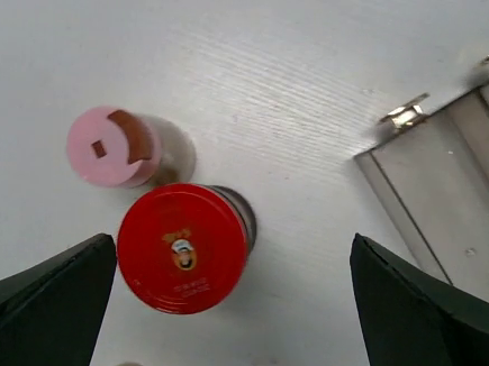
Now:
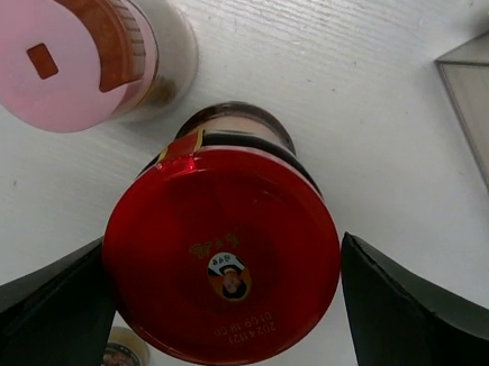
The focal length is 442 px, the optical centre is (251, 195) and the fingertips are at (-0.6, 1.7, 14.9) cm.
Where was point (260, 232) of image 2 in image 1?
[200, 226]
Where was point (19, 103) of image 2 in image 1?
[84, 171]
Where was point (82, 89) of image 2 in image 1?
[118, 163]
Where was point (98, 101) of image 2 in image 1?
[125, 169]
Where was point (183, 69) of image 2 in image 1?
[184, 164]
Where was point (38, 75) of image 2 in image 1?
[96, 156]
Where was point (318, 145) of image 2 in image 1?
[277, 216]
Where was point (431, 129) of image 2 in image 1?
[358, 203]
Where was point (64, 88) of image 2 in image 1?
[108, 162]
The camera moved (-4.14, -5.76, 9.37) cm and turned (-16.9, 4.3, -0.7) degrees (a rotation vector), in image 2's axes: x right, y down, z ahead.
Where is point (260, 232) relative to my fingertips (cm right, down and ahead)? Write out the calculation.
Same point in image 1: (200, 226)
Lens distortion: small
With the camera's turn undone = (200, 226) rotated by (16.9, -4.3, 0.7) degrees = (165, 93)
Shift in y = 93 - 232 = -139 px
Pixels from centre = 93 - 195 = -102 px
Depth = (focal length * move down - pixels from centre * move ahead) / shift = (442 * (-5.76) - (-102) * 9.37) / (-139) = (-2545.92 - (-955.74)) / (-139) = -1590.18 / (-139) = 11.4 cm
Right of the camera = (x - centre x) * depth / focal length = (260 - 251) * 11.4 / 442 = 0.2 cm
Down from the camera = (y - centre y) * depth / focal length = (232 - 195) * 11.4 / 442 = 1.0 cm
From the fingertips = (right, down, depth) - fingertips = (0.2, 1.0, 11.4) - (-0.6, 1.7, 14.9) = (0.8, -0.7, -3.5) cm
If I closed now, would that point be between the fingertips? no
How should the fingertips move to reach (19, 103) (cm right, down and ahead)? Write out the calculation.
Same point in image 1: (84, 171)
Lens distortion: small
With the camera's turn undone = (84, 171) rotated by (16.9, -4.3, 0.7) degrees = (34, 28)
Shift in y = 28 - 103 = -75 px
Pixels from centre = 28 - 195 = -167 px
Depth = (focal length * move down - pixels from centre * move ahead) / shift = (442 * (-5.76) - (-167) * 9.37) / (-75) = (-2545.92 - (-1564.79)) / (-75) = -981.13 / (-75) = 13.1 cm
Right of the camera = (x - centre x) * depth / focal length = (19 - 251) * 13.1 / 442 = -6.9 cm
Down from the camera = (y - centre y) * depth / focal length = (103 - 195) * 13.1 / 442 = -2.7 cm
From the fingertips = (right, down, depth) - fingertips = (-6.9, -2.7, 13.1) - (-0.6, 1.7, 14.9) = (-6.3, -4.4, -1.8) cm
If I closed now, would that point be between the fingertips? no
